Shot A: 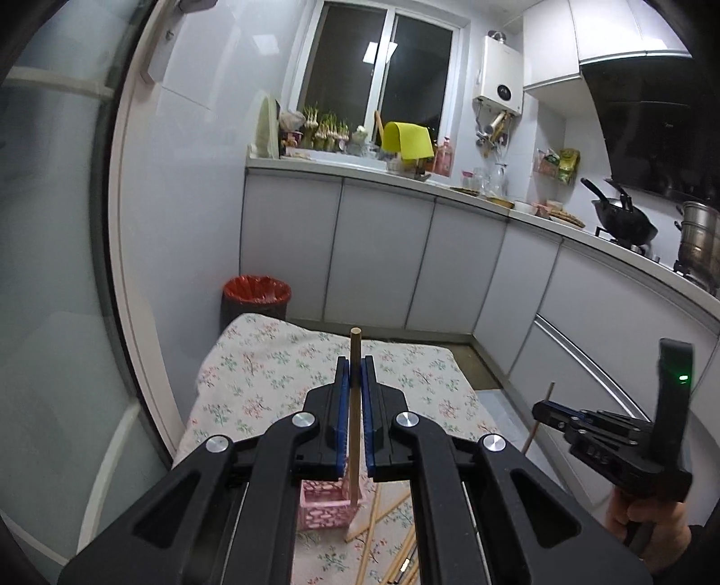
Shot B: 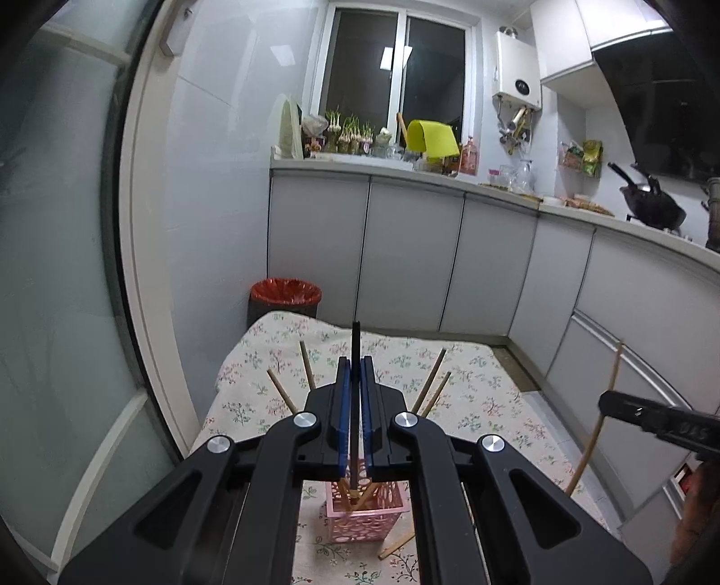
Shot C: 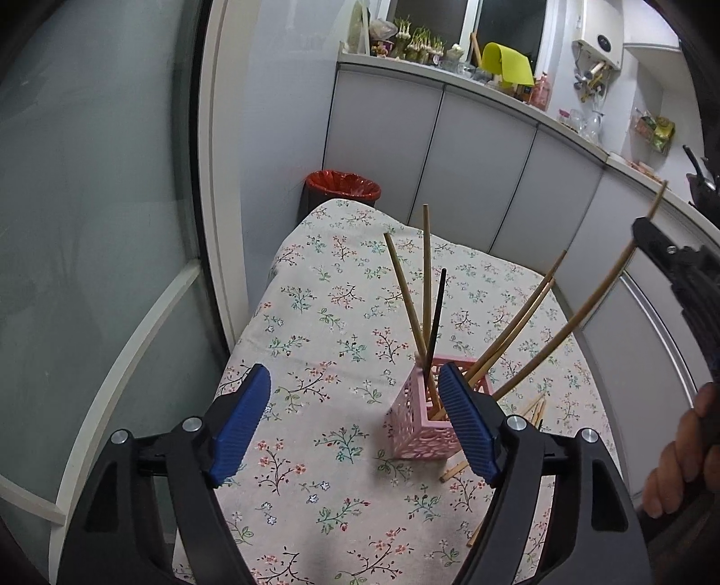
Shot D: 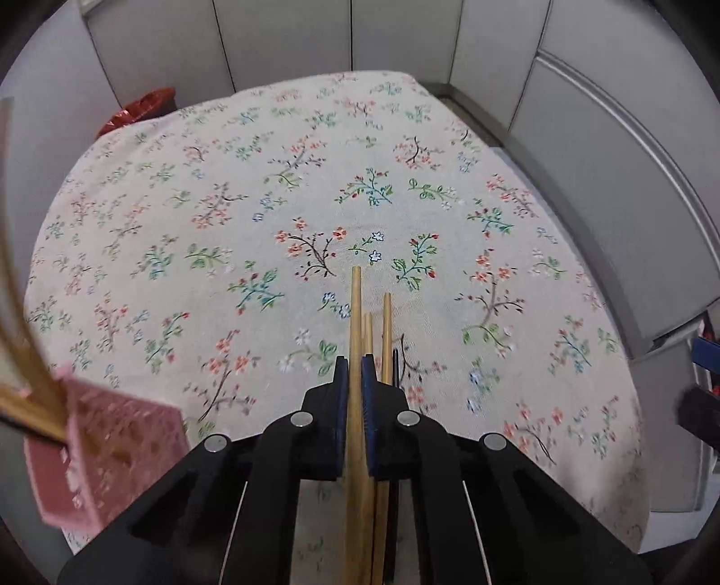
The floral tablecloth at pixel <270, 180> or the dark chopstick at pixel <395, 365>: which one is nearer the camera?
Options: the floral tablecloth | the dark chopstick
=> the dark chopstick
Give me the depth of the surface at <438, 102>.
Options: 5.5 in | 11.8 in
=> 11.8 in
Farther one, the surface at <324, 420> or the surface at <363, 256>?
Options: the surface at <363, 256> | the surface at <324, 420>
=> the surface at <363, 256>
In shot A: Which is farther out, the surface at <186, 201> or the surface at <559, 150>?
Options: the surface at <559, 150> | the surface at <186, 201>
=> the surface at <559, 150>
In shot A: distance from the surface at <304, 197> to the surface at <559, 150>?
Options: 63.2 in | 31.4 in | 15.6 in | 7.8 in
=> 63.2 in
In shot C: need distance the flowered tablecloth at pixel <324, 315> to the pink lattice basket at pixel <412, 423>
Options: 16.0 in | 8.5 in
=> 8.5 in
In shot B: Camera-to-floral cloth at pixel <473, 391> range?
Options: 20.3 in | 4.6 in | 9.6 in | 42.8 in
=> 20.3 in
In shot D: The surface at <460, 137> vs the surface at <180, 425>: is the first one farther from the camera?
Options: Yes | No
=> Yes
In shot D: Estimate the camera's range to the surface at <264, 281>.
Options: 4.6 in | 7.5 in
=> 7.5 in
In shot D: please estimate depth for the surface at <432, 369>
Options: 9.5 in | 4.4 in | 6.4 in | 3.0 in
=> 6.4 in
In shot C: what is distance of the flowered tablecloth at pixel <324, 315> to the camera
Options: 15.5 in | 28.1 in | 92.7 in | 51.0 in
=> 15.5 in
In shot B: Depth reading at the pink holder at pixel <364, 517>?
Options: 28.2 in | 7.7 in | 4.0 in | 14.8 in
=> 7.7 in
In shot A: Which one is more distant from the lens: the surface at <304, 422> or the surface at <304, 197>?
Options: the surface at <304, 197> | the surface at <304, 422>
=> the surface at <304, 197>
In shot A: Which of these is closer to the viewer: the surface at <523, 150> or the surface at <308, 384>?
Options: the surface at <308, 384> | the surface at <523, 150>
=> the surface at <308, 384>
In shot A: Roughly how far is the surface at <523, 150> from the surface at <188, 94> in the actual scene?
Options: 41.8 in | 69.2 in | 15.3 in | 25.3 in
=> 69.2 in
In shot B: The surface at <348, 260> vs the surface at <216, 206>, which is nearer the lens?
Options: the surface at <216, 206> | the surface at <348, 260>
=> the surface at <216, 206>
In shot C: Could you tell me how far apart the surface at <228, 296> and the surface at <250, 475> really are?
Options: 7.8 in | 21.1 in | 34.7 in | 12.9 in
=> 7.8 in
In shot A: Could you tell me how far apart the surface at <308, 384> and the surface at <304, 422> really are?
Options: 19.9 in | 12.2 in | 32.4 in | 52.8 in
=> 19.9 in
